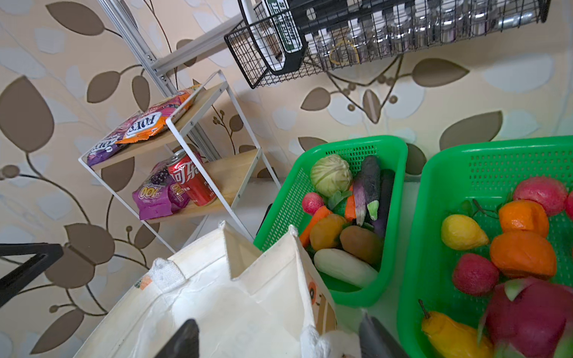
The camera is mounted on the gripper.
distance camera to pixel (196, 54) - 63.7 centimeters.
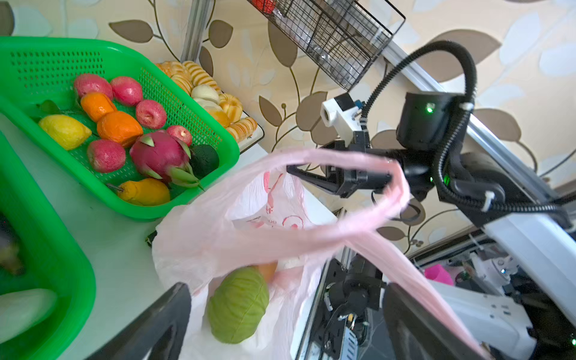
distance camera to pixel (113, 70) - 45.1 centimeters.
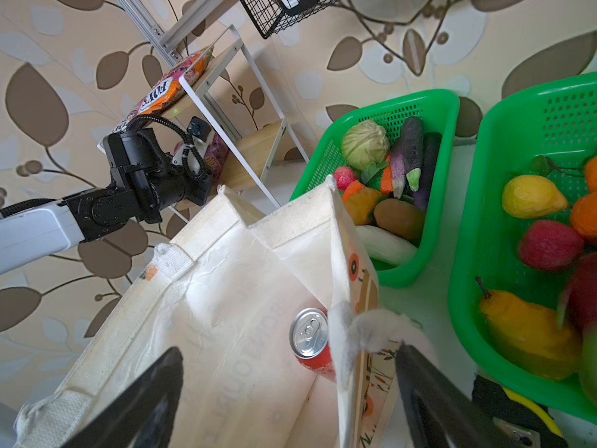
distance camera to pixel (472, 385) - 28.8 centimeters.
